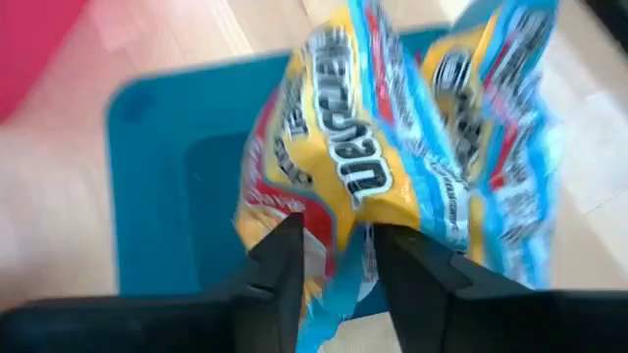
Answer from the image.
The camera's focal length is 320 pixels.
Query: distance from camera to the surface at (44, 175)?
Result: 21.0 centimeters
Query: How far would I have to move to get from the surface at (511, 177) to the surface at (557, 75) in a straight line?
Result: 17.5 centimeters
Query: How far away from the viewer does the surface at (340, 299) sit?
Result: 11.0 centimeters
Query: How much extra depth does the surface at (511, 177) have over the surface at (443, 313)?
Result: 5.2 centimeters
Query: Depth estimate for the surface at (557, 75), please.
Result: 23.1 centimeters
